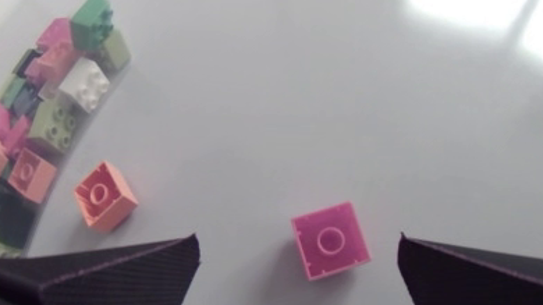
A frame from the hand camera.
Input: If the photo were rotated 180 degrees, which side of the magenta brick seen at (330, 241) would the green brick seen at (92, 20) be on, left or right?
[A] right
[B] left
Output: A
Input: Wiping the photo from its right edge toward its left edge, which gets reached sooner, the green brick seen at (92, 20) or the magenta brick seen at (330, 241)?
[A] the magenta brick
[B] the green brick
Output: A
